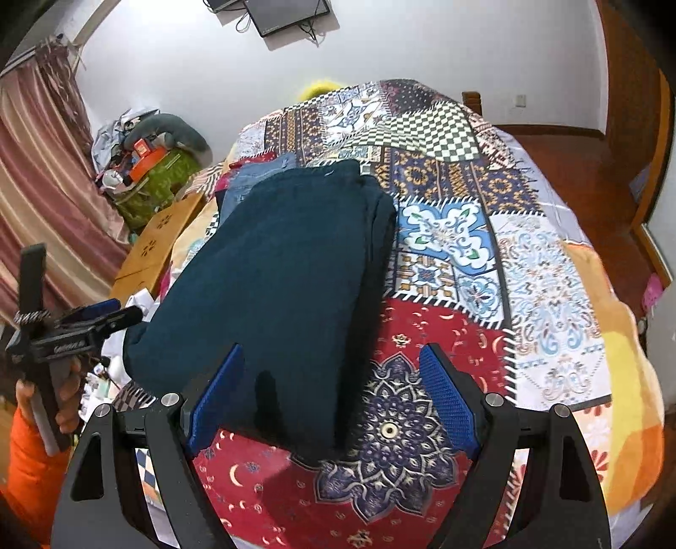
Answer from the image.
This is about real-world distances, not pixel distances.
From the point at (x=203, y=98), how far is the point at (x=519, y=233)? Roughly 1.773 m.
What distance is the point at (x=271, y=473) from the camera at? Roughly 0.121 m.
Who is nearer to the camera, the point at (x=364, y=109) or the point at (x=299, y=436)? The point at (x=299, y=436).
Measure the straight-line distance from the point at (x=366, y=427) to the point at (x=299, y=436). Roughly 0.049 m.
Can you see whether the point at (x=366, y=427) or the point at (x=519, y=233) is farther from the camera? The point at (x=519, y=233).
How far away from the viewer does the point at (x=203, y=98) sit? Roughly 1.206 m.
Depth reading at the point at (x=349, y=120)? Roughly 0.622 m.
how far is the point at (x=349, y=120) from the point at (x=364, y=109) in real life Roughly 0.056 m.
